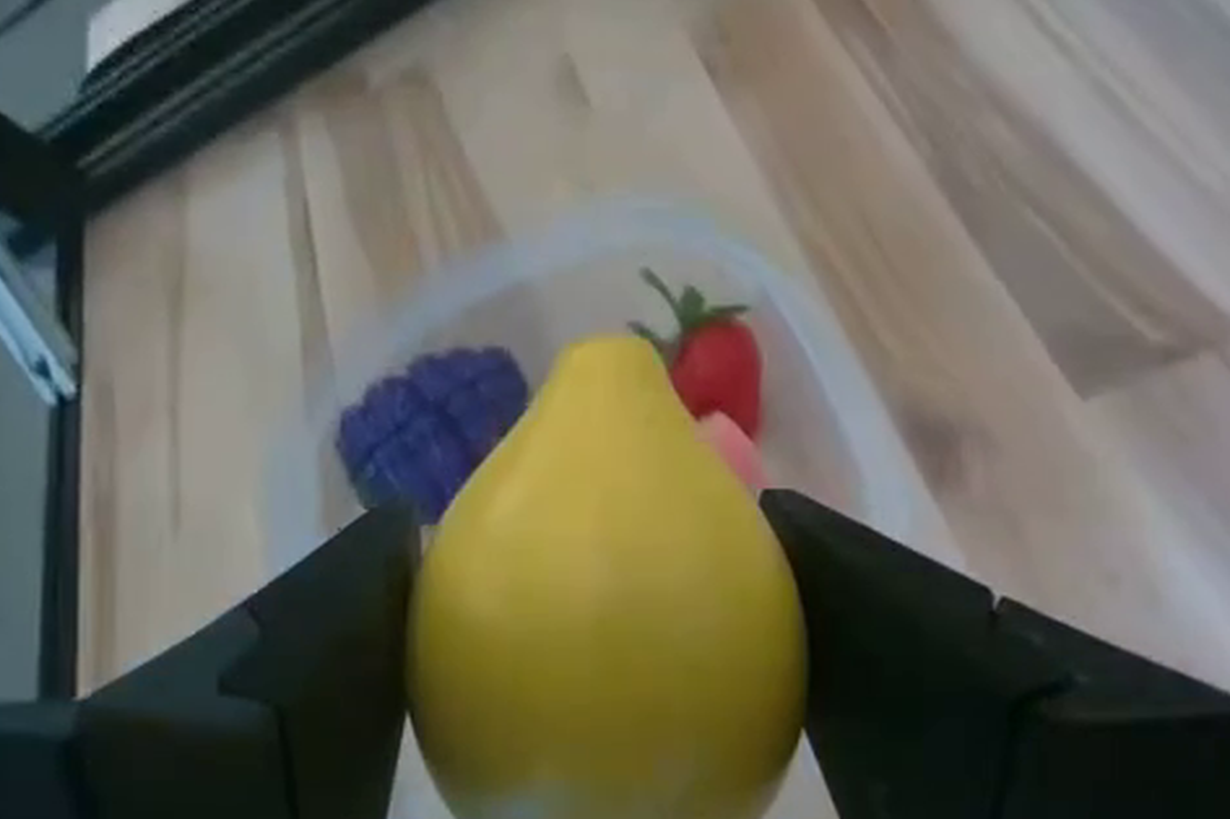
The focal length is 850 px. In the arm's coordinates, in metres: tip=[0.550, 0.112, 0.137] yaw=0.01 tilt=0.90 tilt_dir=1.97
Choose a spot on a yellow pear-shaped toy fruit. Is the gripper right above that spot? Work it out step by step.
Yellow pear-shaped toy fruit: pixel (604, 588)
Where the gripper would land: (592, 523)
Error right in the image ≈ 0.009 m
Error up in the image ≈ -0.014 m
Image right, in the arm's axes = (cos(yaw), sin(yaw)) = (cos(0.01), sin(0.01)) = (1.000, 0.010)
Image up, in the arm's axes = (-sin(yaw), cos(yaw)) = (-0.010, 1.000)
Move = error right * image right + error up * image up = 0.009 * (1.000, 0.010) + (-0.014) * (-0.010, 1.000) = (0.009, -0.014) m
Goal = tip + move = (0.550, 0.112) + (0.009, -0.014) = (0.559, 0.098) m
Distance to move = sqrt(0.009^2 + (-0.014)^2) = 0.017 m
Lined up (within 0.02 m)? 0.017 < 0.02, so yes
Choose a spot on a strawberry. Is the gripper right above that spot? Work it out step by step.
Strawberry: pixel (719, 362)
Where the gripper would land: (592, 523)
Error right in the image ≈ -0.001 m
Error up in the image ≈ 0.074 m
Image right, in the arm's axes = (cos(yaw), sin(yaw)) = (cos(0.01), sin(0.01)) = (1.000, 0.010)
Image up, in the arm's axes = (-sin(yaw), cos(yaw)) = (-0.010, 1.000)
Move = error right * image right + error up * image up = -0.001 * (1.000, 0.010) + 0.074 * (-0.010, 1.000) = (-0.002, 0.074) m
Goal = tip + move = (0.550, 0.112) + (-0.002, 0.074) = (0.548, 0.186) m
Distance to move = sqrt((-0.002)^2 + 0.074^2) = 0.074 m
Lined up (within 0.02 m)? 0.074 >= 0.02, so no
